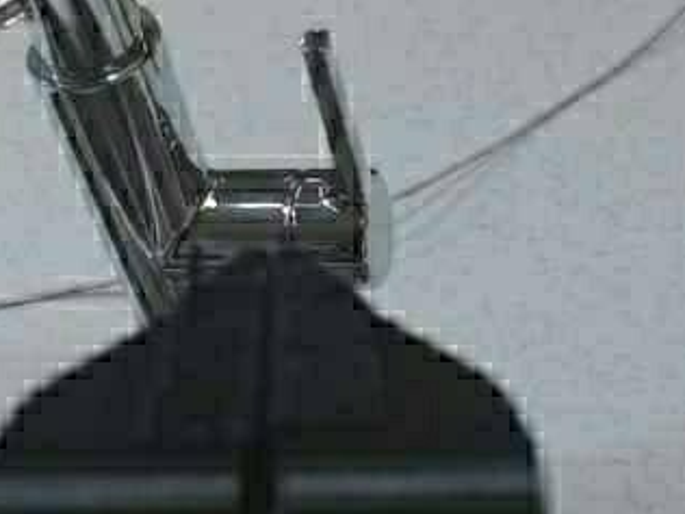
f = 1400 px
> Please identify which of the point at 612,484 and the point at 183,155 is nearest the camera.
point at 183,155
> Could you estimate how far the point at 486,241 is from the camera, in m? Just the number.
0.644
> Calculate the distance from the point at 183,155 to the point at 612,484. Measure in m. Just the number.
0.234
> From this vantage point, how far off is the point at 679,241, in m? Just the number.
0.623
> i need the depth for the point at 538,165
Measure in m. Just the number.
0.671
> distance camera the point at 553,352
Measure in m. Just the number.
0.594
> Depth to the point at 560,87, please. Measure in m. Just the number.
0.704
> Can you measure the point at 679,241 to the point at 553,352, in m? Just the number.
0.082
